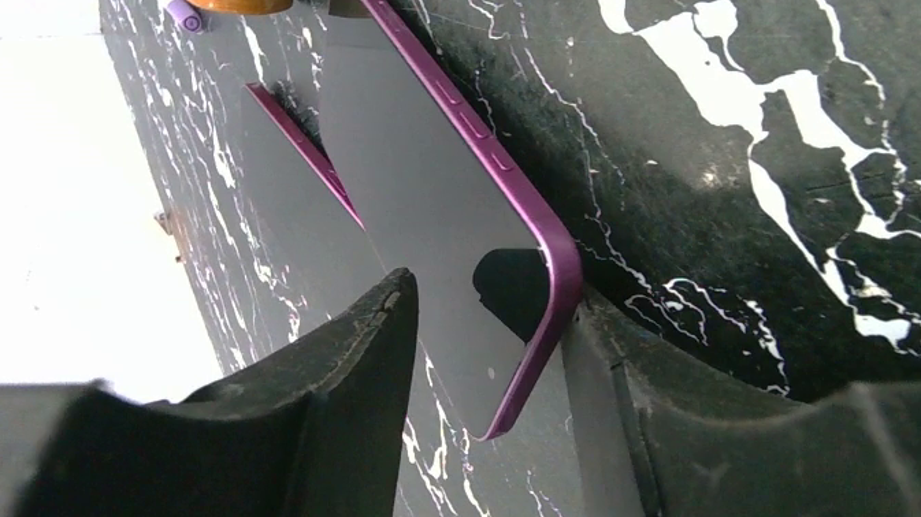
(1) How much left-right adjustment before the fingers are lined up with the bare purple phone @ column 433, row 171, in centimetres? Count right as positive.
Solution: -1.5
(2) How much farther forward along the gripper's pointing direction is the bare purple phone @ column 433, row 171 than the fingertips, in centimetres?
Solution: 3.3
